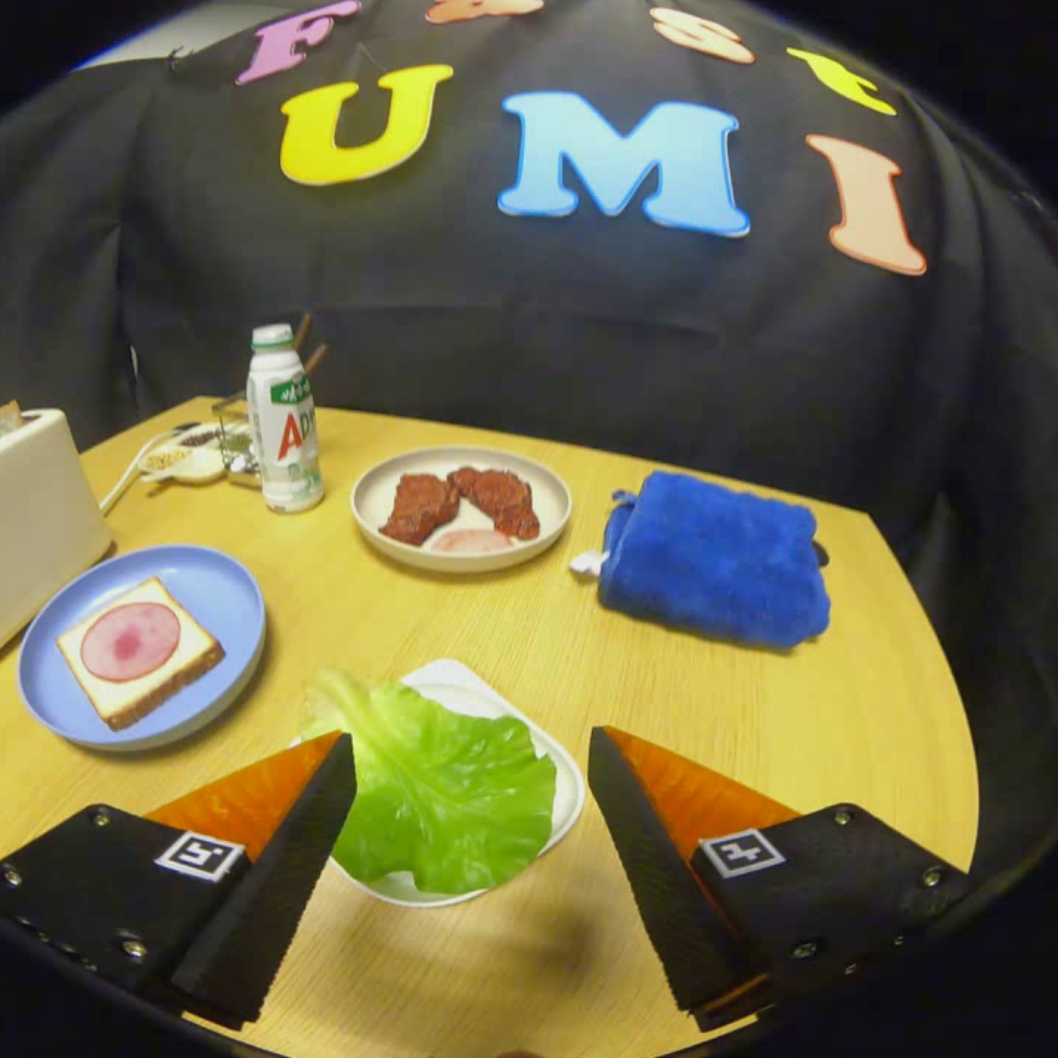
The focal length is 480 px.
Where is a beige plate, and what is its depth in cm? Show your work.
Pixel: (371, 502)
Endpoints: (351, 509), (568, 509)
Apparent span = 568 - 351 = 217 px
Actual span ≈ 19.8 cm
Depth = focal length * actual span / apparent span = 480 * 19.8 / 217 = 43.8 cm
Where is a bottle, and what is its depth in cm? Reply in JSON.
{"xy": [279, 399], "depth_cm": 38.1}
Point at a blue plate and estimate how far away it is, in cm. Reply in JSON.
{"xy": [207, 580], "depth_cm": 32.4}
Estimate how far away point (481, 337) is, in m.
0.627
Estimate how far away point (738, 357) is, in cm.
53.8
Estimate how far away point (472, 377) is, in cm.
66.5
